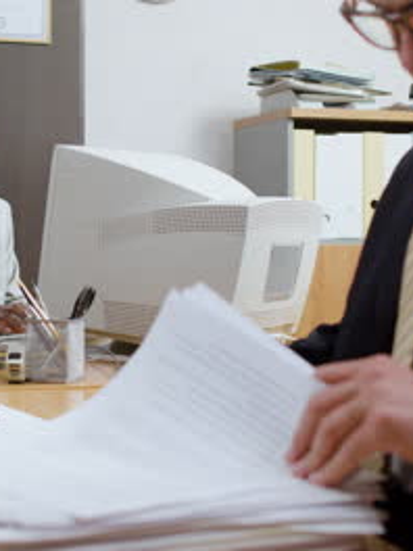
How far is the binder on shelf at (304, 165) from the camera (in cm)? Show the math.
Opposite edges: (303, 129), (302, 199)
Real span ≈ 23.2 cm
Span in pixels = sqrt((303 - 302)^2 + (199 - 129)^2) = 70 px
Focal length ≈ 970 px
Depth = focal length * real span / span in pixels = 970 * 23.2 / 70 = 321.5 cm
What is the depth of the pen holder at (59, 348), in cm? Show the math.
Opposite edges: (54, 320), (54, 382)
Real span ≈ 10.6 cm
Span in pixels = 382 - 320 = 62 px
Depth = focal length * real span / span in pixels = 970 * 10.6 / 62 = 165.8 cm
